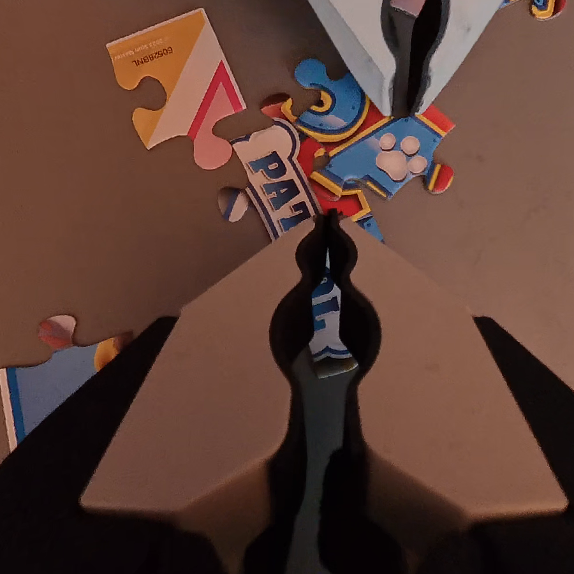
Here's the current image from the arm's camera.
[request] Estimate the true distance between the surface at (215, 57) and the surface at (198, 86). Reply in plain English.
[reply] approx 11 mm
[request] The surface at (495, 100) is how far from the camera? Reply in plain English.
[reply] I'd say 156 mm.
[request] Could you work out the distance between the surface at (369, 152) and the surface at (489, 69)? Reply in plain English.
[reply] About 48 mm, straight-line.
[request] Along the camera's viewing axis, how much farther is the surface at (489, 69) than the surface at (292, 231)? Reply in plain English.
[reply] Estimated 34 mm.
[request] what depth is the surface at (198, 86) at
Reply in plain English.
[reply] Around 164 mm.
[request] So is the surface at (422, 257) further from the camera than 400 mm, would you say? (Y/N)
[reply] N
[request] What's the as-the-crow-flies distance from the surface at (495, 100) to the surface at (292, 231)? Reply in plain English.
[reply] About 86 mm apart.
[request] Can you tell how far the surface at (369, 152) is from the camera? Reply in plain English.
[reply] Maybe 157 mm.
